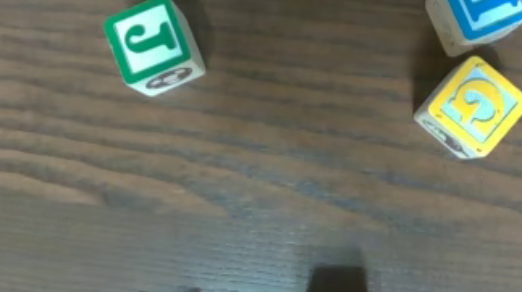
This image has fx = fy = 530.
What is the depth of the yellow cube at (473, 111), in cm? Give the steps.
Real span ≈ 3.3 cm
Opposite edges: (440, 82), (504, 137)
Span in the image = sqrt((504 - 440)^2 + (137 - 82)^2) = 84 px
Depth = focal length * real span / span in the image = 530 * 3.3 / 84 = 20.8 cm
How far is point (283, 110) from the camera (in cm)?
24.1
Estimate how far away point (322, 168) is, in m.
0.240
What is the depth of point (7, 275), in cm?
24.7
